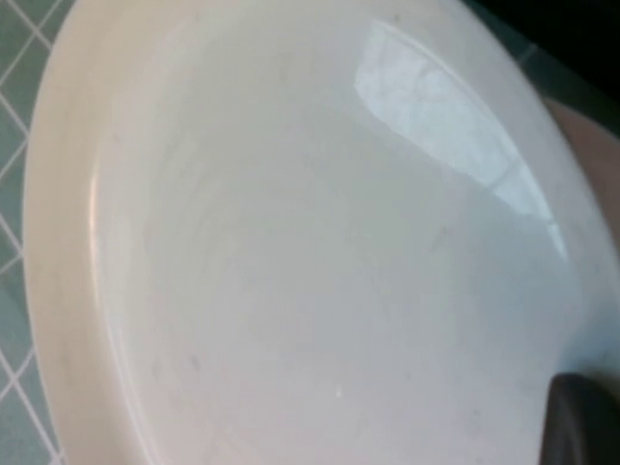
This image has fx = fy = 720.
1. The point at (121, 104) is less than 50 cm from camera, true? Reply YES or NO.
YES
